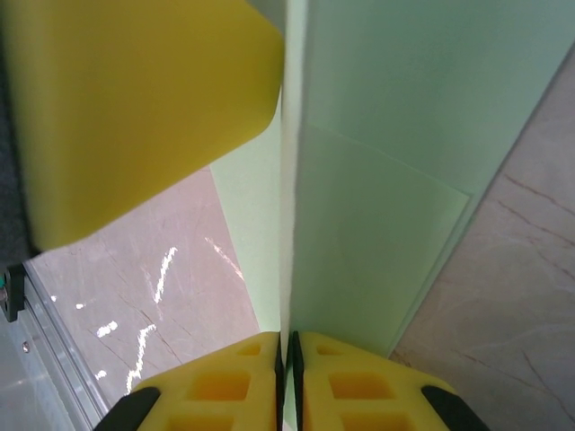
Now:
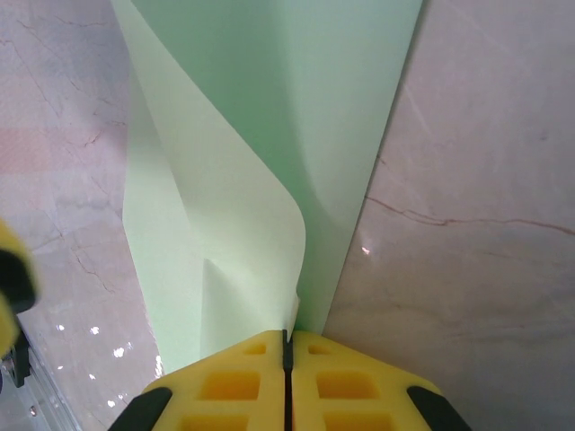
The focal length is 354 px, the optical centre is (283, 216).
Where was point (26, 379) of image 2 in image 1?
[20, 313]
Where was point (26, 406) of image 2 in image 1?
[17, 343]
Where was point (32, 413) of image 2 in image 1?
[25, 349]
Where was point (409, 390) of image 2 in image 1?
on the gripper
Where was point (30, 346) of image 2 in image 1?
[27, 273]
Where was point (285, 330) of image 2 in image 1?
on the gripper
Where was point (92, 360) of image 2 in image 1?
[104, 270]
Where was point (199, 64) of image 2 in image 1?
out of view
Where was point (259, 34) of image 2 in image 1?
out of view
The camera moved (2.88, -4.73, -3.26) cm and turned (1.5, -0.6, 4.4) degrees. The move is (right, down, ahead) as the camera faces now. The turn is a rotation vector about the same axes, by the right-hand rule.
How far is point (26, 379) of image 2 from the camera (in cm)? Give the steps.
Match in image 1: (20, 313)
Lens distortion: small
Without the rotation = (20, 313) rotated by (-1.5, 0.6, -4.4) degrees = (32, 342)
Disparity in y = 342 − 379 = -37 px
Pixels from centre = 342 − 216 = 126 px
Depth = (focal length × move down − pixels from centre × move ahead) ÷ disparity = (354 × (-4.73) − 126 × (-3.26)) ÷ (-37) = (-1674.42 − (-410.76)) ÷ (-37) = -1263.66 ÷ (-37) = 34.2 cm
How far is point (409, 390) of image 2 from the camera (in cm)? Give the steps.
Match in image 1: it moves with the camera, so can't triangulate
Depth by eye ≈ 6.2 cm
